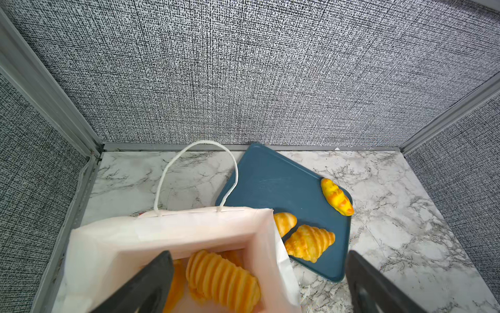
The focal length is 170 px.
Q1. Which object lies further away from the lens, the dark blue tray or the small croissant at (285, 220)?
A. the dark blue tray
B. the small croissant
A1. A.

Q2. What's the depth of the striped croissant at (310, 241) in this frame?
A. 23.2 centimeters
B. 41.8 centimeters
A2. B.

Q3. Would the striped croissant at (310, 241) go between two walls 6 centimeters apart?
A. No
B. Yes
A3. A.

